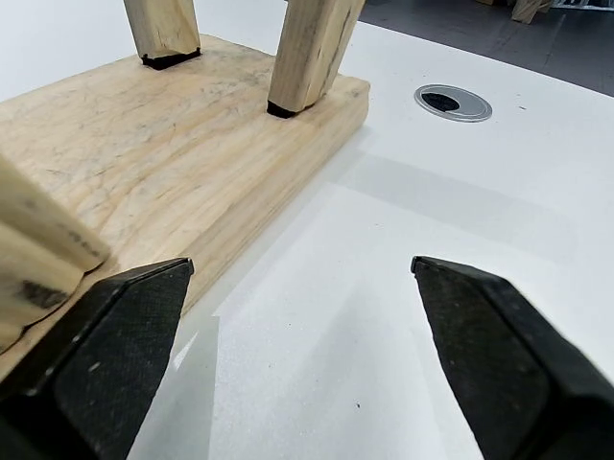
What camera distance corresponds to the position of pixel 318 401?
9.4 centimetres

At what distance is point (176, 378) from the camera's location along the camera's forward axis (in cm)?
10.0

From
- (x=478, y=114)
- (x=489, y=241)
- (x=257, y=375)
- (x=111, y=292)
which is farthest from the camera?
(x=478, y=114)

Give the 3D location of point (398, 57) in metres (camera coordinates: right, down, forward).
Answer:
(0.088, -0.178, 0.274)

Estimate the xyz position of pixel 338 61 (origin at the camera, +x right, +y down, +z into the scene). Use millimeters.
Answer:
(18, -103, 163)

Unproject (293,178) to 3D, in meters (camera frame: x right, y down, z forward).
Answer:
(-0.006, -0.034, 0.145)

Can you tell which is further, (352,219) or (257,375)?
(352,219)

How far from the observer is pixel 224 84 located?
0.565 feet

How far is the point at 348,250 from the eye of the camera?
133 mm

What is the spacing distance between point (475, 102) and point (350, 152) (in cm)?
12.8

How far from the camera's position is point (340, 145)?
0.590 feet

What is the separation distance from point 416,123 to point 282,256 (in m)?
0.15

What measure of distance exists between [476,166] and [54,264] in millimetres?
207

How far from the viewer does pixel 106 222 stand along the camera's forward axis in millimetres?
104

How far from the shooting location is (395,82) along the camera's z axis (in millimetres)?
241

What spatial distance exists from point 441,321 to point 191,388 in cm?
8.3

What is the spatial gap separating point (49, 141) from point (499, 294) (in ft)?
0.59

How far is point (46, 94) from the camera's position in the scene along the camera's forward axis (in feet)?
0.51

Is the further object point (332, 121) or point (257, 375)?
point (332, 121)

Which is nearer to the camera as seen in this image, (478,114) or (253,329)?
(253,329)

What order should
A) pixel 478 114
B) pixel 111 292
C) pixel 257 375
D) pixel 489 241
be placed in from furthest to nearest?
pixel 478 114, pixel 489 241, pixel 257 375, pixel 111 292

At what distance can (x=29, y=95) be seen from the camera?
0.15 m

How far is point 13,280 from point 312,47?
5.47 inches
